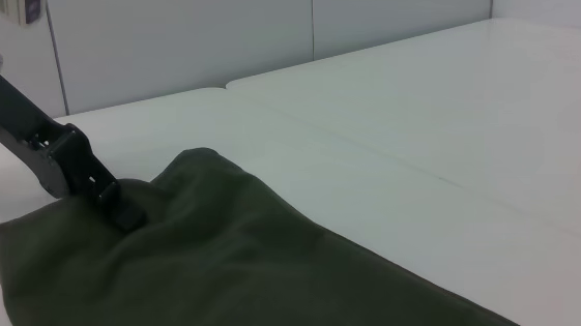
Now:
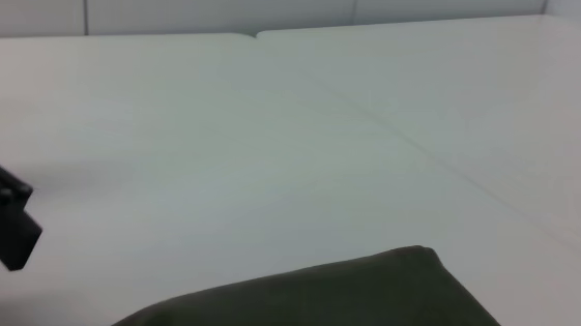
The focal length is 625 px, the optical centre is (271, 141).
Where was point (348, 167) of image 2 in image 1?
[328, 187]
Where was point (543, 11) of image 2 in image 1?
[490, 16]
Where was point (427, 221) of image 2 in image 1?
[406, 221]
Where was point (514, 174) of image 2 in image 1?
[480, 166]
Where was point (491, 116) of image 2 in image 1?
[453, 119]
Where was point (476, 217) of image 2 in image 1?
[451, 209]
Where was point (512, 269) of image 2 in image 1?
[488, 248]
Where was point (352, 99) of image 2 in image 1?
[323, 127]
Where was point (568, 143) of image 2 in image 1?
[527, 130]
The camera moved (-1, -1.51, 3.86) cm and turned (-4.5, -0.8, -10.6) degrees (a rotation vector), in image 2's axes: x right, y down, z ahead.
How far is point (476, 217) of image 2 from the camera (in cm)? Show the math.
In image 1: (451, 209)
Lens distortion: small
Corrected for the turn = (451, 209) rotated by (4.5, 0.8, 10.6) degrees = (448, 193)
Disparity in x = 448 - 476 = -28 px
Pixels from centre = 448 - 271 = 177 px
Depth = (focal length * move right - pixels from centre * move ahead) / disparity = (625 * (-1) - 177 * 3.86) / (-28) = (-625 - 683.22) / (-28) = -1308.22 / (-28) = 46.7 cm
